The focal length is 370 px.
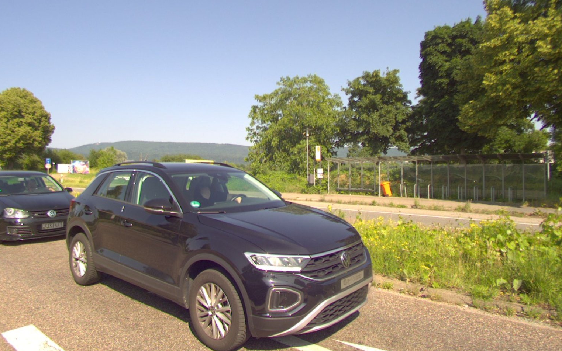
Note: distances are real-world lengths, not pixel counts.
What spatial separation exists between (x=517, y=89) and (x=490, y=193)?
20.3ft

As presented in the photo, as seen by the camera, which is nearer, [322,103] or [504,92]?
[504,92]

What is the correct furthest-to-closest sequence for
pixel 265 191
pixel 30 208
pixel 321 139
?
pixel 321 139, pixel 30 208, pixel 265 191

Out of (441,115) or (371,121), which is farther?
(371,121)

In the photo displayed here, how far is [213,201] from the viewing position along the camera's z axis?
4.84 metres

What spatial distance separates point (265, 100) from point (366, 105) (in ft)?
31.3

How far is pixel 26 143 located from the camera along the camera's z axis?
63.3 meters

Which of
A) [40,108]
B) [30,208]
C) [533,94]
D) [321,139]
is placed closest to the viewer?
[30,208]

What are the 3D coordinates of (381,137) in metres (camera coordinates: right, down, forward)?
(7.84, -2.95, 29.49)

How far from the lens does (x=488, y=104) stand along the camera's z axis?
66.7 ft

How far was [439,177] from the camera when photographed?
28.4 meters

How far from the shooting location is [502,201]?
69.9ft

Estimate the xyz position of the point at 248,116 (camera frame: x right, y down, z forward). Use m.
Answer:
(-3.33, -5.79, 36.90)

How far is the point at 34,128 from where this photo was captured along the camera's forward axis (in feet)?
216

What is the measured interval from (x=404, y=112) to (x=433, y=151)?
576cm

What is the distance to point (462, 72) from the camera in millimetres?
23304

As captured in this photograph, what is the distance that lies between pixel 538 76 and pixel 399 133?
13106 millimetres

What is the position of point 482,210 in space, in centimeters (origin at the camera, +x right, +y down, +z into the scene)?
(899, 152, 1726)

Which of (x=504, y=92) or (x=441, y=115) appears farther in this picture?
(x=441, y=115)

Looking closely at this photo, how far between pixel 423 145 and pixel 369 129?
661 cm

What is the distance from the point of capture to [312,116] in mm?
31851

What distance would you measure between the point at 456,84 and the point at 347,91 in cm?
904

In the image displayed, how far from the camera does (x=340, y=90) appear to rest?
3336cm
